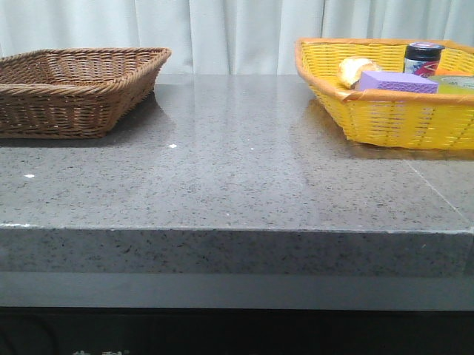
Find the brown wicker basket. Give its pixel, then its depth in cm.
(129, 75), 66.9 cm
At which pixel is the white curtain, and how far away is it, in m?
(201, 37), 0.798 m
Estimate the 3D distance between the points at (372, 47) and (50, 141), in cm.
56.1
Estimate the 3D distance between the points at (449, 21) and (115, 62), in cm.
70.3
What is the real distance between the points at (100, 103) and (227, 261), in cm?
22.2
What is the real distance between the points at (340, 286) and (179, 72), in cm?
67.1
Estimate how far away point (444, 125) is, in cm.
34.6
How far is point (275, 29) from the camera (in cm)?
81.9
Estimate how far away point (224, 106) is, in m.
0.864
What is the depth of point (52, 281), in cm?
29.3
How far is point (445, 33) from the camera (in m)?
0.818
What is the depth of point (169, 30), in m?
0.800
